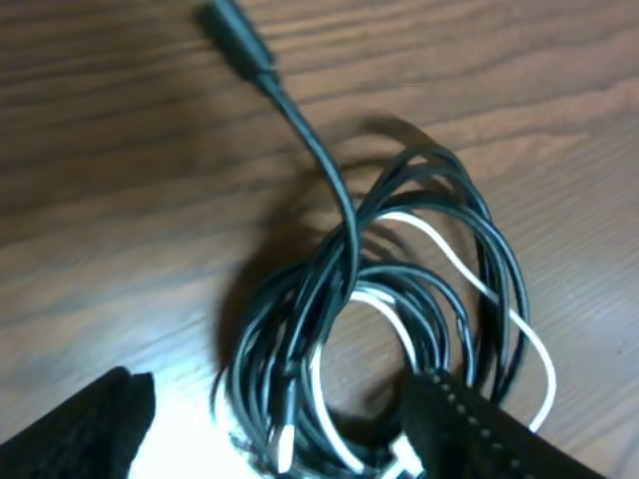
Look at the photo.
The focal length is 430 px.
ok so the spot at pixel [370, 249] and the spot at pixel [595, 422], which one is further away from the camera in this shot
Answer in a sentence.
The spot at pixel [595, 422] is the more distant one.
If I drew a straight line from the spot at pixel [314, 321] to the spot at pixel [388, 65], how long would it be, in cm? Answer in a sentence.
The distance is about 11.2 centimeters.
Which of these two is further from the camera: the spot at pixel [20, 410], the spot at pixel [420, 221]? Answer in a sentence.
The spot at pixel [420, 221] is further.
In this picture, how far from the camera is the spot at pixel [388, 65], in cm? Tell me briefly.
18.6 centimeters, roughly.
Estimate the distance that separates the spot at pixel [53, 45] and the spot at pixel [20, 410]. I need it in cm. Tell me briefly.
Approximately 11.7 centimeters.
